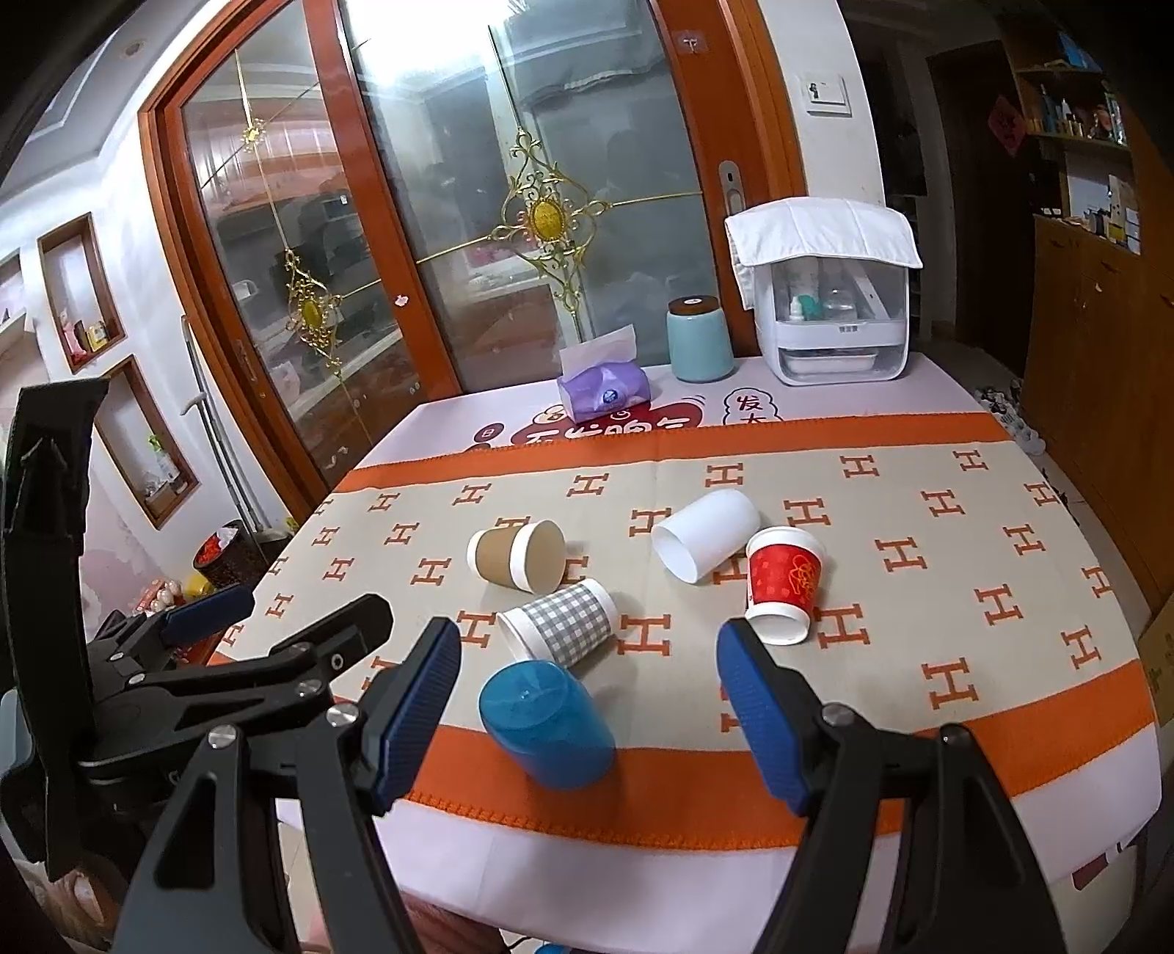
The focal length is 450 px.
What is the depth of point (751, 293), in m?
0.708
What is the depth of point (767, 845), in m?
0.215
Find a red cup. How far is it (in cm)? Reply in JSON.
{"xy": [784, 558], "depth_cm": 33.0}
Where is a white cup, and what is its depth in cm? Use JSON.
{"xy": [703, 534], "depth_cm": 39.1}
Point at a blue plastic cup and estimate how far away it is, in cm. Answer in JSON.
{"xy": [540, 713], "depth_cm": 23.8}
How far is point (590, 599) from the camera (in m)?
0.360
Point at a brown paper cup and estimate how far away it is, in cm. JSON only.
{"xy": [519, 558], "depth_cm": 41.1}
